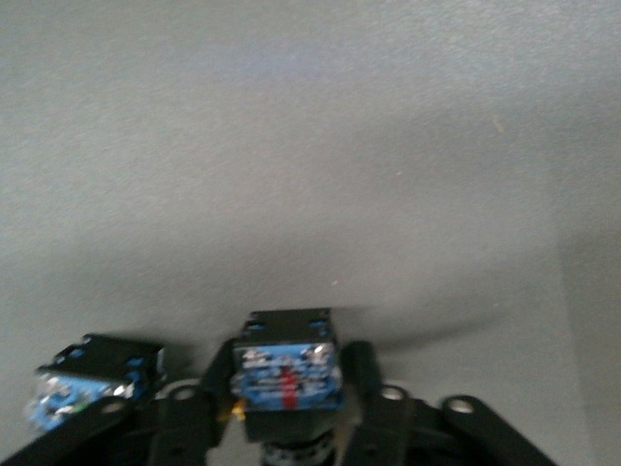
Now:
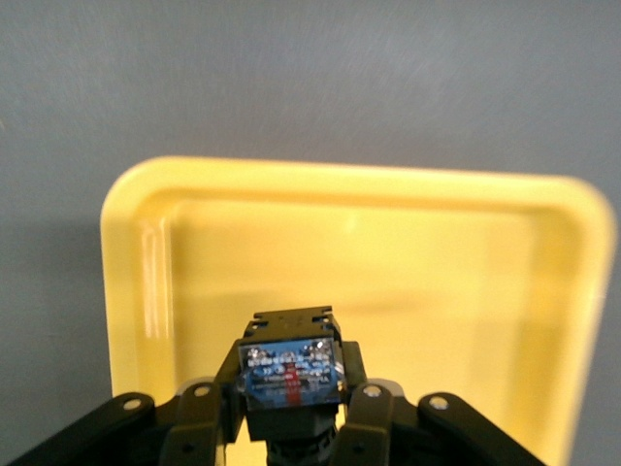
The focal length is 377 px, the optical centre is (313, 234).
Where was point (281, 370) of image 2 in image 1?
moved
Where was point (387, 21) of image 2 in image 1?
out of view
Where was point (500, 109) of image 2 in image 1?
out of view
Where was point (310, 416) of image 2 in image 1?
moved
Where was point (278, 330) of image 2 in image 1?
moved
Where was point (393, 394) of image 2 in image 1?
on the gripper
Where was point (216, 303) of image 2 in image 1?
out of view
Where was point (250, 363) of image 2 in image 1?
moved
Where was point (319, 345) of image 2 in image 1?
moved
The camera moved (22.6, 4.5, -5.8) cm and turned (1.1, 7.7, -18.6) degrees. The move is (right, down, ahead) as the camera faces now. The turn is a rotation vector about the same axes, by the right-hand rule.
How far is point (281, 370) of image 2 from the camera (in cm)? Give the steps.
Match in image 1: it moved, so can't triangulate
Depth ≈ 12.7 cm
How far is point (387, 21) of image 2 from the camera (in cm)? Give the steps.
Match in image 1: out of view, so can't triangulate
Depth ≈ 19.8 cm
